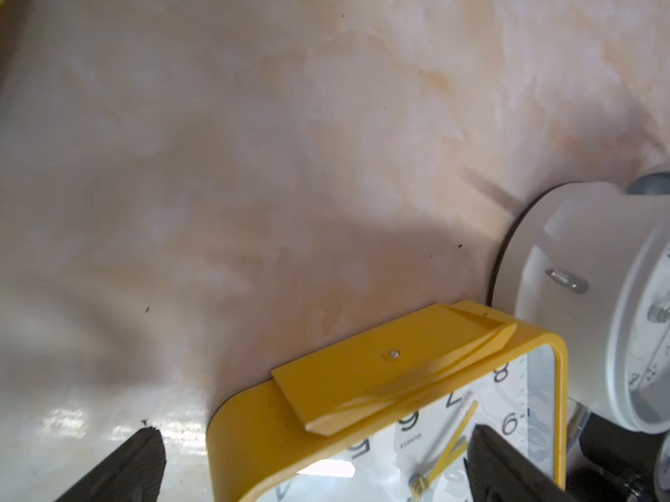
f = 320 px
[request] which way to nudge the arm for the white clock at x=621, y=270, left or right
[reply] Right.
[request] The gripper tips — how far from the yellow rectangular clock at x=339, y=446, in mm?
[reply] Around 9 mm.
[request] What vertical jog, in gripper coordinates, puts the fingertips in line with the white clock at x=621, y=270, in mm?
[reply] Up: 29 mm.
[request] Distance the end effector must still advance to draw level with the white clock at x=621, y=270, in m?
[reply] Around 0.051 m.
